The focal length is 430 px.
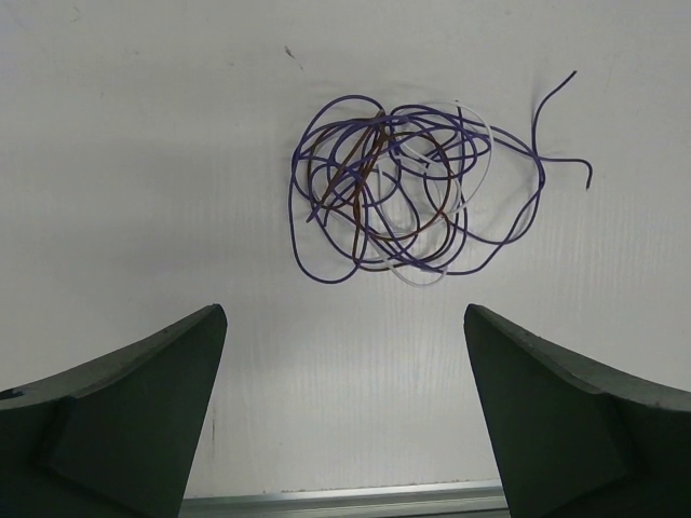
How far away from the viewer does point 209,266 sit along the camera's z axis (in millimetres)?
247

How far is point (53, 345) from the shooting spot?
0.240 meters

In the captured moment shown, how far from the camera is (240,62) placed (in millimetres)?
237

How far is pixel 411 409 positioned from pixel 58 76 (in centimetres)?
28.2

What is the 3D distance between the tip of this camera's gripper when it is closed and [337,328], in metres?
0.114

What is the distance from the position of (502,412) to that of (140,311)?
0.209 meters

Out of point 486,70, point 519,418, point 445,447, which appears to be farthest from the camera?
point 445,447

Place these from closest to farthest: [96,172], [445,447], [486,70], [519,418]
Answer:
[519,418], [96,172], [486,70], [445,447]

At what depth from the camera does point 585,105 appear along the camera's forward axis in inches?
10.48

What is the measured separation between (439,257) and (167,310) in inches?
6.55

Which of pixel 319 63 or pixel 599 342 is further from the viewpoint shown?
pixel 599 342

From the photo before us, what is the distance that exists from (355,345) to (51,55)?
23.4 cm

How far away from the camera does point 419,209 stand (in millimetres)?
259

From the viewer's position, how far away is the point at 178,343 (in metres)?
0.110

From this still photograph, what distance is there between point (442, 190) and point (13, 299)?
0.255 meters

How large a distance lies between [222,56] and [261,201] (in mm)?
83

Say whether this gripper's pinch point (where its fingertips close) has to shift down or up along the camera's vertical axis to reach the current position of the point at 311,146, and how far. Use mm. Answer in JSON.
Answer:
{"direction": "up", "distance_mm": 87}

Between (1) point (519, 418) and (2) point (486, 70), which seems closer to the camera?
(1) point (519, 418)

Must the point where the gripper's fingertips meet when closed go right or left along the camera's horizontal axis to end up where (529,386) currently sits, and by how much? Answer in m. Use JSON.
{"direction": "right", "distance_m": 0.044}

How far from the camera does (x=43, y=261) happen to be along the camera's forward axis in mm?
235

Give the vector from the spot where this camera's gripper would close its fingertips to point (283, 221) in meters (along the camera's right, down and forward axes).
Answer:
(-0.036, -0.043, 0.100)

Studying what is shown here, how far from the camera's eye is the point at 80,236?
23.6cm

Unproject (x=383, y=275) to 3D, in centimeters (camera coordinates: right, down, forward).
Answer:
(2.2, 0.6, 26.1)

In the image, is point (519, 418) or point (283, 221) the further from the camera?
point (283, 221)

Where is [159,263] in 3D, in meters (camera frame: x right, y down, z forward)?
(-0.109, -0.001, 0.243)

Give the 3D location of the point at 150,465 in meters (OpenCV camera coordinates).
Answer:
(-0.045, 0.045, 0.095)

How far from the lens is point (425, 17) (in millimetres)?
247
